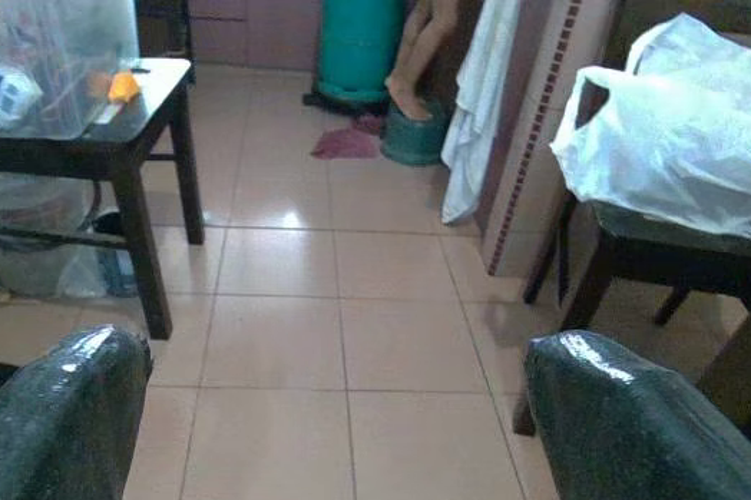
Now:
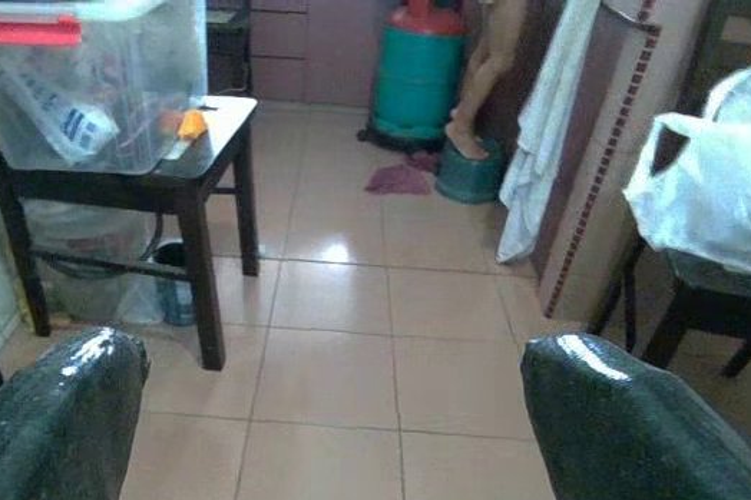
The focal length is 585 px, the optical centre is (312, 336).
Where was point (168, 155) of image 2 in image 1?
[98, 119]
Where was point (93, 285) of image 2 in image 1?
[32, 258]
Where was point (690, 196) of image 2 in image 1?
[611, 148]
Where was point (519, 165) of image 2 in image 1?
[459, 125]
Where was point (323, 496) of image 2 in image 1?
[273, 457]
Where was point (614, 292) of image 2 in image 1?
[550, 247]
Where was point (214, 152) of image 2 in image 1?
[146, 115]
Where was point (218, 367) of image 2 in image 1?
[165, 336]
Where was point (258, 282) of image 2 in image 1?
[204, 251]
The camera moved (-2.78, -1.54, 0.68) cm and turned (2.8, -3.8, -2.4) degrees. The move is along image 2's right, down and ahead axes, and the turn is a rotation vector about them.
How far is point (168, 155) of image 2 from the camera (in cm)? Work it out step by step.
In image 1: (98, 119)
Lens distortion: small
Corrected for the turn = (98, 119) rotated by (-2.8, 3.8, 2.4) degrees = (152, 148)
Shift in x = 152 - 168 = -16 px
Pixels from centre = 152 - 312 = -160 px
Depth = (focal length * move right - pixels from centre * move ahead) / shift = (585 * (-2.78) - (-160) * 0.68) / (-16) = (-1626.3 - (-108.8)) / (-16) = -1517.5 / (-16) = 94.8 cm
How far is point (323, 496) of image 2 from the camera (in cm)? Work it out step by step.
In image 1: (273, 457)
Lens distortion: small
Corrected for the turn = (273, 457) rotated by (-2.8, 3.8, 2.4) degrees = (306, 486)
Shift in x = 306 - 323 = -17 px
Pixels from centre = 306 - 312 = -6 px
Depth = (focal length * move right - pixels from centre * move ahead) / shift = (585 * (-2.78) - (-6) * 0.68) / (-17) = (-1626.3 - (-4.08)) / (-17) = -1622.22 / (-17) = 95.4 cm
